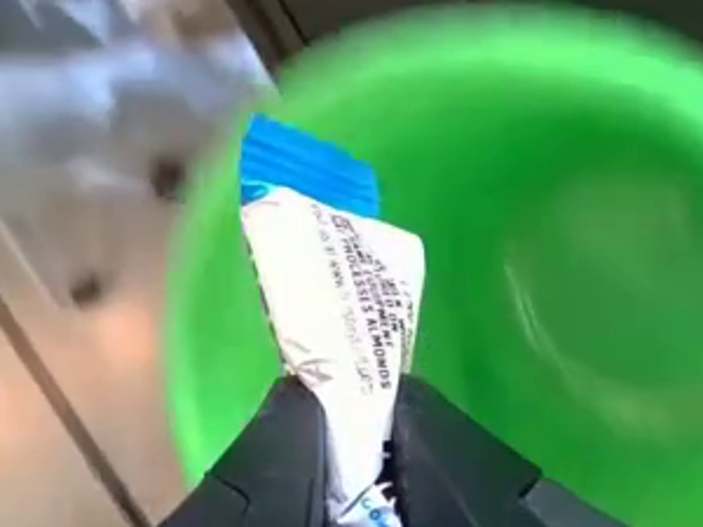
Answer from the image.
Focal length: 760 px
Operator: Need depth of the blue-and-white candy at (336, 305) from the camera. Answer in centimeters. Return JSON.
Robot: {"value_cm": 10.1}
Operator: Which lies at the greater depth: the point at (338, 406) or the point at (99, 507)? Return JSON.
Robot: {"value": "point at (99, 507)"}
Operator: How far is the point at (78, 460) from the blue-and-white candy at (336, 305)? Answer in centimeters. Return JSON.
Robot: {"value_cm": 191.8}
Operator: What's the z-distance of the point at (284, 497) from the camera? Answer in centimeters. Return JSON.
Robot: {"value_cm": 6.9}
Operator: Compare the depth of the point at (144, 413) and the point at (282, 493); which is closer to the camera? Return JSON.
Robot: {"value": "point at (282, 493)"}
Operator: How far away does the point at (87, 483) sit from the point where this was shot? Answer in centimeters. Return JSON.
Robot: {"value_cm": 185.3}
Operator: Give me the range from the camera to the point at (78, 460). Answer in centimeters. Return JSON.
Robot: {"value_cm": 183.0}
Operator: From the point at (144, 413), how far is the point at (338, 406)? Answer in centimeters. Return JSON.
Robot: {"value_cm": 169.5}
